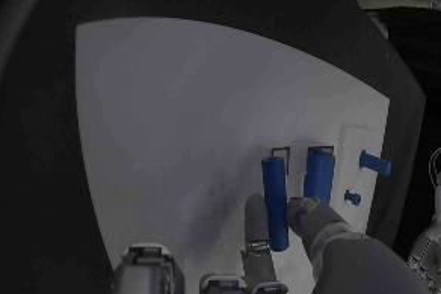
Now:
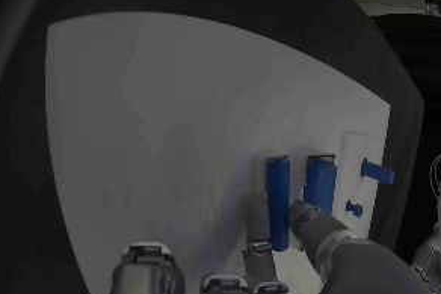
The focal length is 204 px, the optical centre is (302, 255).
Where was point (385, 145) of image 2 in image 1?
[384, 138]
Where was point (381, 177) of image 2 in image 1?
[379, 168]
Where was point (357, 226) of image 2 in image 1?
[355, 216]
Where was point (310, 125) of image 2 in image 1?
[310, 119]
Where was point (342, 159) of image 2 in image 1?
[340, 150]
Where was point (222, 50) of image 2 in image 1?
[231, 52]
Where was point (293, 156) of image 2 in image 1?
[295, 147]
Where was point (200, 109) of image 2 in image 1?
[212, 105]
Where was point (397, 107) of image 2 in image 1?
[397, 102]
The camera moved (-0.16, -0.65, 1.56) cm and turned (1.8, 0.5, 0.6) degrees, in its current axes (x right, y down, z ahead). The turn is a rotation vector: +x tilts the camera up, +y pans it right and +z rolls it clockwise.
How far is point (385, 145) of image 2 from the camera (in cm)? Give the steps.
Same point in image 1: (384, 138)
Lens distortion: too large to triangulate
Depth ≈ 32.9 cm
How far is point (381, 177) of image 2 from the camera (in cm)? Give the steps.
Same point in image 1: (379, 168)
Lens distortion: too large to triangulate
Depth ≈ 24.2 cm
